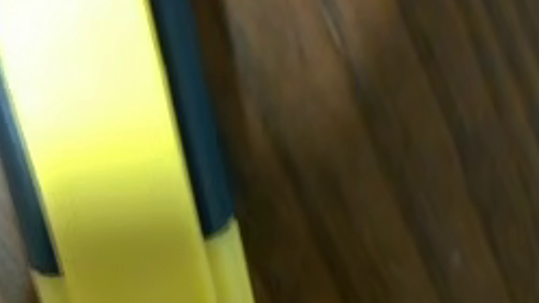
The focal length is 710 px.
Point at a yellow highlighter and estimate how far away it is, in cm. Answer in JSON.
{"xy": [79, 27], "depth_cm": 6.9}
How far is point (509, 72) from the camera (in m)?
0.094
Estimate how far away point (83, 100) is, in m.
0.071
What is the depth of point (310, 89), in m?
0.091
